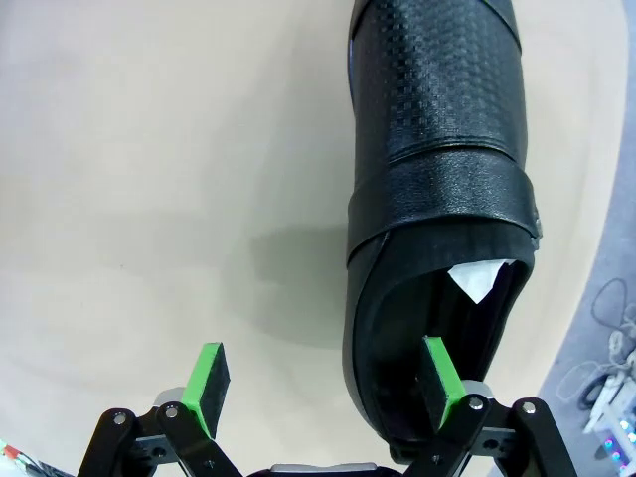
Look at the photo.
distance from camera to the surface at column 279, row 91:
7 inches
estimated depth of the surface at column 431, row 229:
4 inches
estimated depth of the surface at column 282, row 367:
10 inches
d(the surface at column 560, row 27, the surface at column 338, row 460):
15 inches
